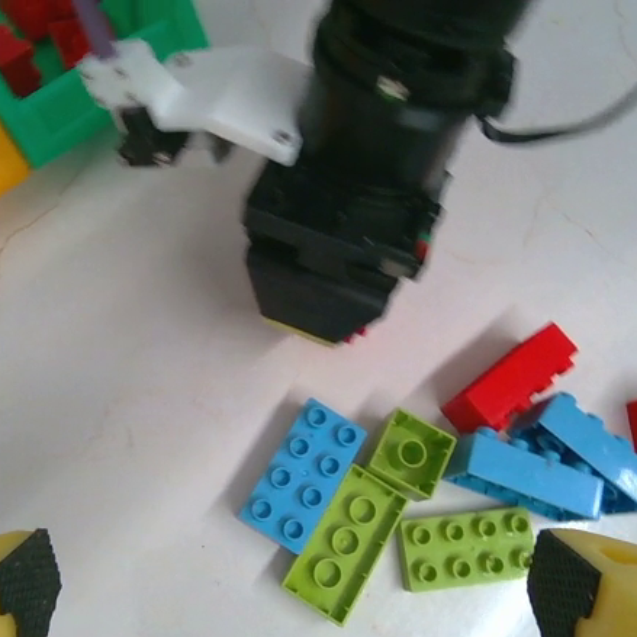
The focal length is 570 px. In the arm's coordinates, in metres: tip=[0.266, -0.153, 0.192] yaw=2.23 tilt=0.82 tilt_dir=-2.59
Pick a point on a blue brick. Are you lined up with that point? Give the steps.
Blue brick: at (290, 496)
Going straight down, the gripper lands at: (248, 563)
Gap right in the picture ≈ 0.018 m
Gap up in the picture ≈ 0.028 m
Picture right, in the arm's axes = (cos(yaw), sin(yaw)) = (cos(2.23), sin(2.23)) = (-0.612, 0.790)
Picture up, in the arm's axes = (-sin(yaw), cos(yaw)) = (-0.790, -0.612)
Move = gap right × picture right + gap up × picture up = 0.018 × (-0.612, 0.790) + 0.028 × (-0.790, -0.612) = (-0.033, -0.003) m
Target = tip + move = (0.266, -0.153) + (-0.033, -0.003) = (0.233, -0.156) m
Length of the move = √((-0.033)² + (-0.003)²) = 0.033 m
Lined up (within 0.02 m)? 0.033 ≥ 0.02, so no
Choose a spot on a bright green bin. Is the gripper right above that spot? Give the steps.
Bright green bin: at (52, 119)
Going straight down, the gripper lands at: (248, 563)
Gap right in the picture ≈ -0.101 m
Gap up in the picture ≈ 0.205 m
Picture right, in the arm's axes = (cos(yaw), sin(yaw)) = (cos(2.23), sin(2.23)) = (-0.612, 0.790)
Picture up, in the arm's axes = (-sin(yaw), cos(yaw)) = (-0.790, -0.612)
Move = gap right × picture right + gap up × picture up = -0.101 × (-0.612, 0.790) + 0.205 × (-0.790, -0.612) = (-0.100, -0.205) m
Target = tip + move = (0.266, -0.153) + (-0.100, -0.205) = (0.166, -0.358) m
Length of the move = √((-0.100)² + (-0.205)²) = 0.228 m
Lined up (within 0.02 m)? 0.228 ≥ 0.02, so no
